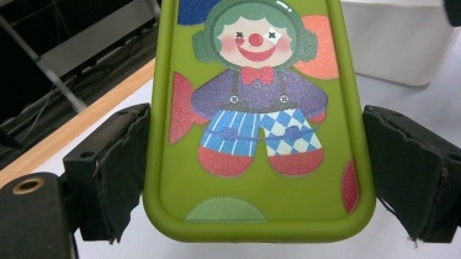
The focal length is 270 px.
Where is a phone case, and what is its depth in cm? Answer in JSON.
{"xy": [258, 176], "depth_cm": 8.2}
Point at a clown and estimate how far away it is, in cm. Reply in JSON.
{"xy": [258, 96], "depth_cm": 9.0}
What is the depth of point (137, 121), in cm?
8.1
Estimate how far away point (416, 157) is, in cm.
6.4
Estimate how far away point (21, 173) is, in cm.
38.4
